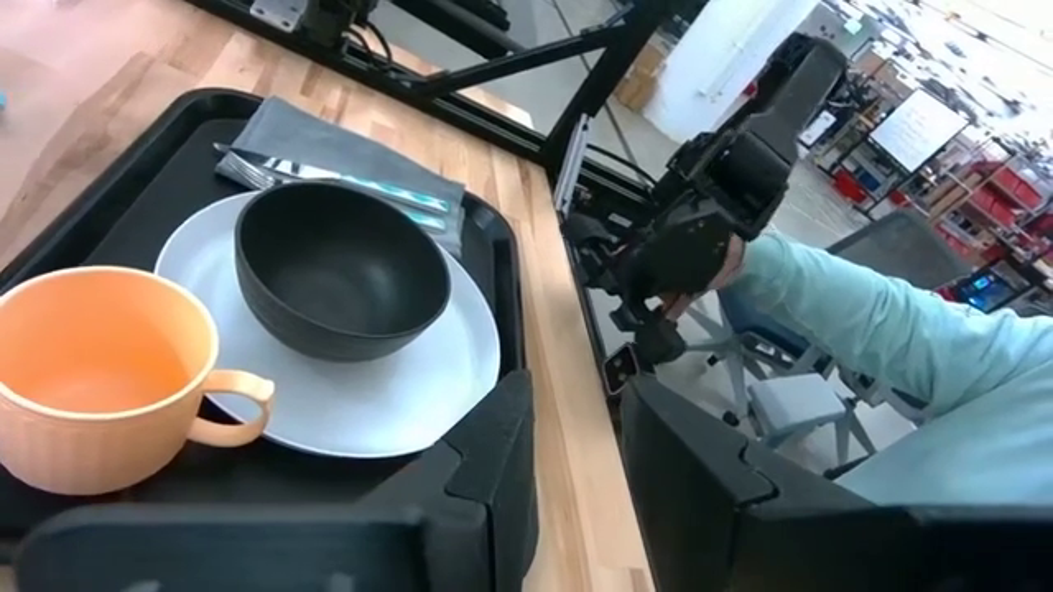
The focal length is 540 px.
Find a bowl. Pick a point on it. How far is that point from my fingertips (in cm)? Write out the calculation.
Where the fingertips would meet: pixel (580, 394), depth: about 11.0 cm
Bowl: pixel (341, 265), depth: about 44.0 cm
Ahead = object depth - fingertip depth = 44.0 - 11.0 = 33.0 cm
Right of the fingertips: about -16.7 cm
Down from the fingertips: about -4.9 cm
Distance = sqrt(ahead^2 + right^2 + down^2) = sqrt(33.0^2 + (-16.7)^2 + (-4.9)^2) = 37.3 cm
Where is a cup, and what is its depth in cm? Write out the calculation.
Pixel: (107, 329)
Opposite edges: (136, 270), (136, 482)
Span in pixels = 482 - 270 = 212 px
Physical span: about 11.2 cm
Depth = focal length * physical span / span in pixels = 540 * 11.2 / 212 = 28.5 cm
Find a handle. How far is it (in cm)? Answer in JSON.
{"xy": [227, 380], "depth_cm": 28.3}
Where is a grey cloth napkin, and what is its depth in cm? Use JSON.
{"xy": [287, 134], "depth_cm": 53.4}
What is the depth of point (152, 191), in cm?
41.5
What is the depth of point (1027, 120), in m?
4.621
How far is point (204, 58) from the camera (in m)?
0.596
